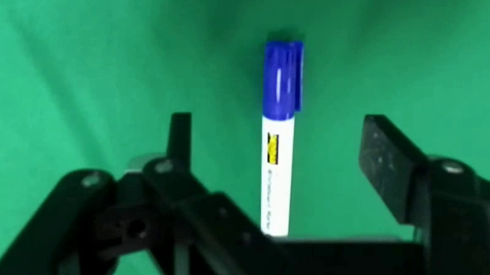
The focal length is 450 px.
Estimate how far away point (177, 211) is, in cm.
9.6
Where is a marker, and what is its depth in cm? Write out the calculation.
Pixel: (278, 176)
Opposite edges: (261, 137), (293, 139)
Apparent span = √((293 − 261)² + (139 − 137)²) = 32 px
True span ≈ 1.6 cm
Depth = focal length × true span / apparent span = 450 × 1.6 / 32 = 22.5 cm
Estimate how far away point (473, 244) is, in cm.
8.5
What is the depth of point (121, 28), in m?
0.212
